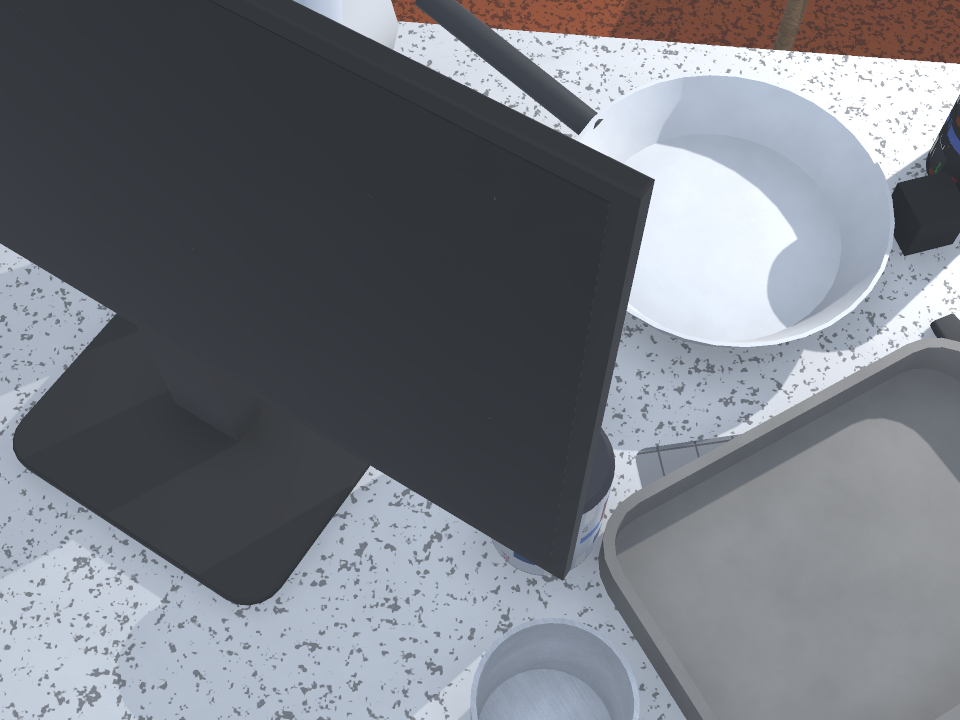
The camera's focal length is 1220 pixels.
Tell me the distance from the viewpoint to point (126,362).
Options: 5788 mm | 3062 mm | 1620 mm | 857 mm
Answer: 857 mm
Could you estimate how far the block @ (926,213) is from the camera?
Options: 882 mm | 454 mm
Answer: 882 mm
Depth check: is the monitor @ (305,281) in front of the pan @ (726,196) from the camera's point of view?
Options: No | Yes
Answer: Yes
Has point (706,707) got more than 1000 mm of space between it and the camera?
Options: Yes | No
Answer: No
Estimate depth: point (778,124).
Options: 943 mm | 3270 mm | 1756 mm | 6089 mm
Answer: 943 mm
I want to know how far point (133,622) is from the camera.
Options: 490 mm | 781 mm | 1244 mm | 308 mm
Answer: 781 mm
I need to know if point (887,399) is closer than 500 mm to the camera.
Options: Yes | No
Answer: No
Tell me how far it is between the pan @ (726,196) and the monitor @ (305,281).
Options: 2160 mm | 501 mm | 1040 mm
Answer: 501 mm
